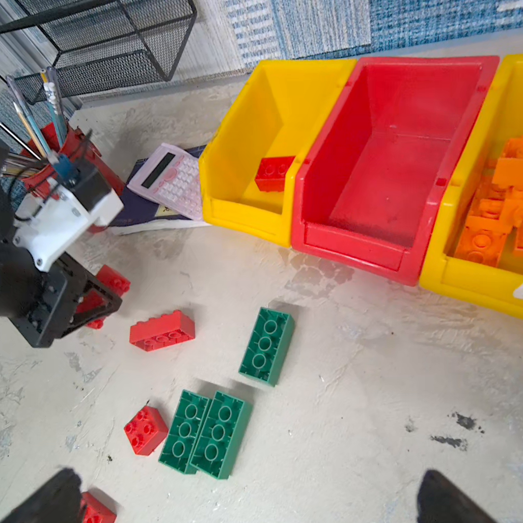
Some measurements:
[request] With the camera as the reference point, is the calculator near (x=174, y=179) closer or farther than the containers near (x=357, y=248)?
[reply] farther
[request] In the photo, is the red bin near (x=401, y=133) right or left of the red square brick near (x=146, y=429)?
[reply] right
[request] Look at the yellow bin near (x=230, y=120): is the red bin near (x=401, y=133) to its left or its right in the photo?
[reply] right
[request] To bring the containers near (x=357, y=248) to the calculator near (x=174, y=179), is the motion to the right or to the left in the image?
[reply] left
